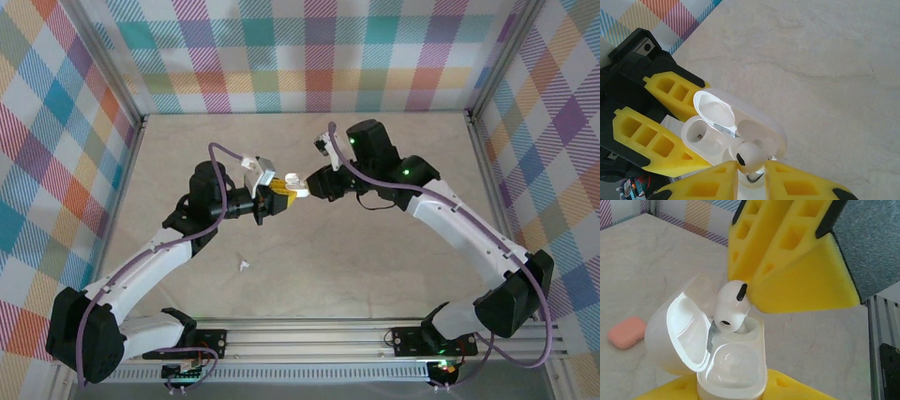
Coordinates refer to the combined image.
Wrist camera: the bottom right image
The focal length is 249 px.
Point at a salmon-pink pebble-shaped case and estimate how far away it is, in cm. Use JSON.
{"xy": [627, 332], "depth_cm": 39.2}
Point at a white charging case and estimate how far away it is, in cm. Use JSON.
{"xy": [731, 385], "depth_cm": 7.1}
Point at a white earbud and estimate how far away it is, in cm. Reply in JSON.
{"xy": [733, 307], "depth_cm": 9.8}
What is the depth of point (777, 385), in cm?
7.5
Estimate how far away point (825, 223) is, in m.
0.078
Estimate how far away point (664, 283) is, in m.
0.537
